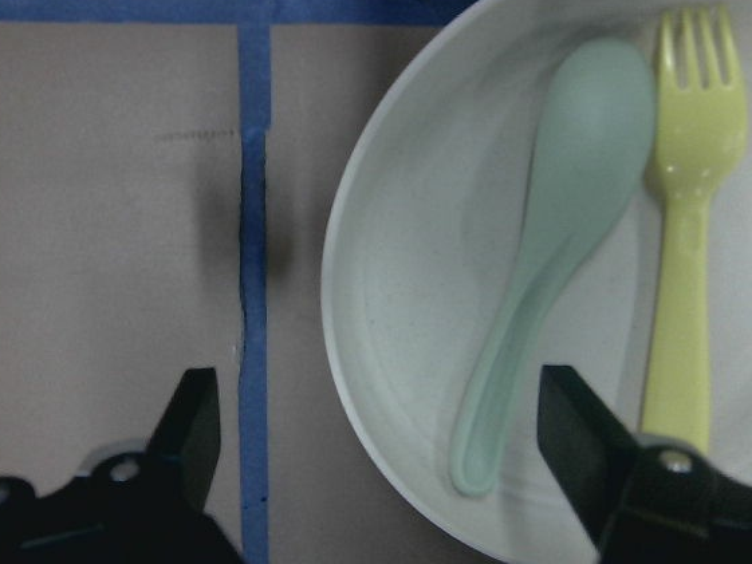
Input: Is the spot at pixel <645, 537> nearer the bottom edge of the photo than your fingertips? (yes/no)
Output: Yes
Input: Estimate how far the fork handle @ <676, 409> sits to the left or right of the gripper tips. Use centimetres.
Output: 10 centimetres right
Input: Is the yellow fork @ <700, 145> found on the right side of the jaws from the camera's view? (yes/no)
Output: Yes
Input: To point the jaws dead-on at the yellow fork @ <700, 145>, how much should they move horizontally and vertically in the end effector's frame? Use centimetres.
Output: 10 centimetres right, 6 centimetres up
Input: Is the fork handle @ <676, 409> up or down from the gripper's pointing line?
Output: Down
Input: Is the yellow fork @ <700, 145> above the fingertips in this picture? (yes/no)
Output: Yes
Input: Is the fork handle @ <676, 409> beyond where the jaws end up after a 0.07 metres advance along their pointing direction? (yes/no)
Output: No
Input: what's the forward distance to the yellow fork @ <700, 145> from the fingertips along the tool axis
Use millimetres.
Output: 44 millimetres
